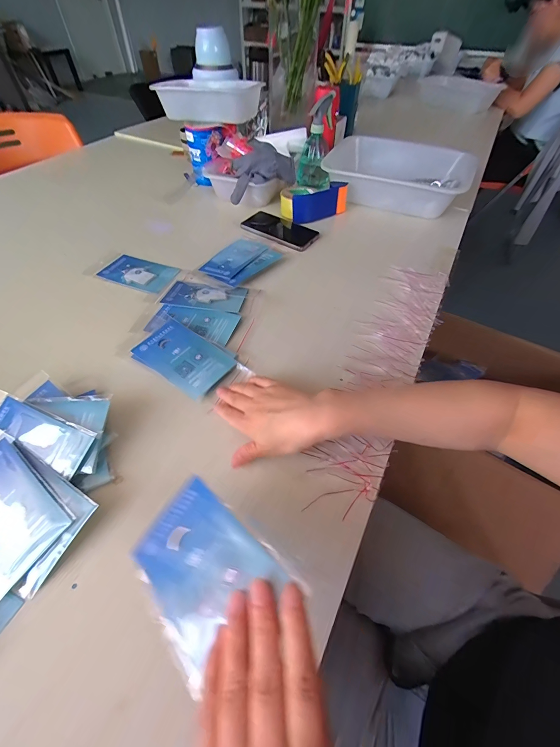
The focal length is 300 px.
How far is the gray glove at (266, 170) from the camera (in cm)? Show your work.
Opposite edges: (231, 202), (292, 159)
Real span ≈ 17.7 cm
Span in pixels = √((292 − 231)² + (202 − 159)²) = 75 px
Distance from the camera = focal length × real span / span in pixels = 300 × 17.7 / 75 = 70.8 cm
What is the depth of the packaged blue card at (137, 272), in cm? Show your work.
Opposite edges: (102, 267), (169, 285)
Real span ≈ 13.2 cm
Span in pixels = √((169 − 102)² + (285 − 267)²) = 69 px
Distance from the camera = focal length × real span / span in pixels = 300 × 13.2 / 69 = 57.4 cm
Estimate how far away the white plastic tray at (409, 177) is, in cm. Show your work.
Opposite edges: (321, 162), (468, 189)
Real span ≈ 37.0 cm
Span in pixels = √((468 − 321)² + (189 − 162)²) = 149 px
Distance from the camera = focal length × real span / span in pixels = 300 × 37.0 / 149 = 74.5 cm
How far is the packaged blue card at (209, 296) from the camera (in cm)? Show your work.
Opposite edges: (167, 292), (244, 301)
Real span ≈ 13.5 cm
Span in pixels = √((244 − 167)² + (301 − 292)²) = 78 px
Distance from the camera = focal length × real span / span in pixels = 300 × 13.5 / 78 = 51.9 cm
